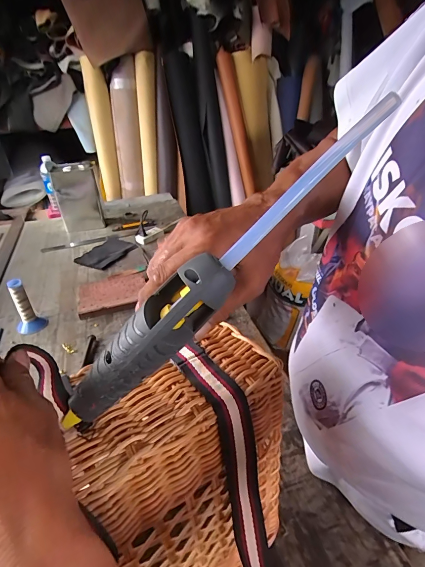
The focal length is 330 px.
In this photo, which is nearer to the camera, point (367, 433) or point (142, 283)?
point (367, 433)

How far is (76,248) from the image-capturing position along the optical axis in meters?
1.24

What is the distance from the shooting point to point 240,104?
224.3cm

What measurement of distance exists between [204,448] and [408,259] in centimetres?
20.7

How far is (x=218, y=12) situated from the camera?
206.4cm

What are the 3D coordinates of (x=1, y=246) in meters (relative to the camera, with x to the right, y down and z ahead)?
(-0.819, -0.145, 1.294)

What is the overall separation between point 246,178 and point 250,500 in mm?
2416

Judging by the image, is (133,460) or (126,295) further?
(126,295)

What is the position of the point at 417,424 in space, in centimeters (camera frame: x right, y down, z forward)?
(14.2, 9.7, 23.0)

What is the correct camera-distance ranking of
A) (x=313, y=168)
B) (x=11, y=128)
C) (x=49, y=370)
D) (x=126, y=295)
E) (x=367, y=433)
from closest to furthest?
(x=313, y=168), (x=49, y=370), (x=367, y=433), (x=126, y=295), (x=11, y=128)

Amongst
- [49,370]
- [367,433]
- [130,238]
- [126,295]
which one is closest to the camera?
[49,370]

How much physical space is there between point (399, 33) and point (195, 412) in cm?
39.3

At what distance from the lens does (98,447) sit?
234 millimetres

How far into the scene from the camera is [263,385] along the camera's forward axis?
282 millimetres

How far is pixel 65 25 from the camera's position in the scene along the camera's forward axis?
82.68 inches

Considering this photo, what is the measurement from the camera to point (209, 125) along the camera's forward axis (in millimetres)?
2243

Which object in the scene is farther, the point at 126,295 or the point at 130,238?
the point at 130,238

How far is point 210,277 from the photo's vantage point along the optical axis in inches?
8.05

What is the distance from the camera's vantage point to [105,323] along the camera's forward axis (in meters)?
0.85

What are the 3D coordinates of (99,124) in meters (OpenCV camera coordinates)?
(-0.758, -1.067, 2.239)

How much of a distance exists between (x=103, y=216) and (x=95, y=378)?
137.0 cm

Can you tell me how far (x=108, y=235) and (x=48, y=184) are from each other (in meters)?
0.42

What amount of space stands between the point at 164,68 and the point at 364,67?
2.14 meters
